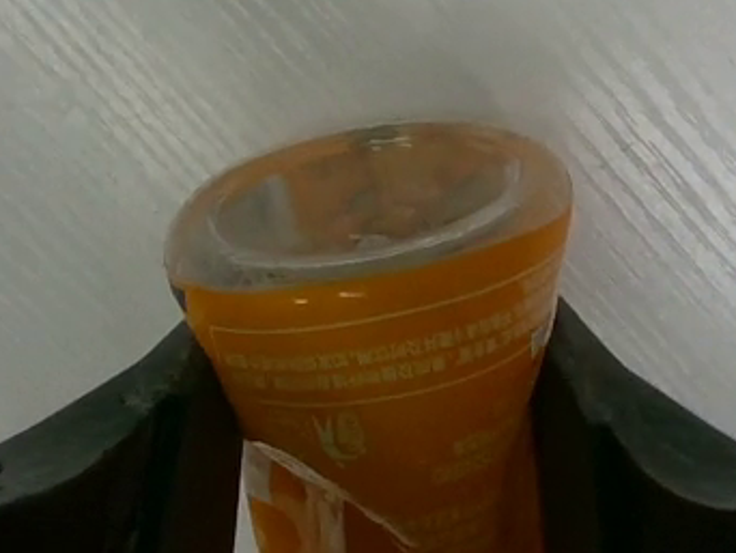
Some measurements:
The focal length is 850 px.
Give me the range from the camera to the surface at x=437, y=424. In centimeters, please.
Approximately 11.1 cm.
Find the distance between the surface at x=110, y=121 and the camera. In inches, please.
Its depth is about 6.6 in.
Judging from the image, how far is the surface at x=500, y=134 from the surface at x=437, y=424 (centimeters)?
Just about 6.5 cm.
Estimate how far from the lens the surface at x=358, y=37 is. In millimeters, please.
Around 156 mm.
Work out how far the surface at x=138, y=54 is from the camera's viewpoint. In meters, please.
About 0.163 m from the camera.
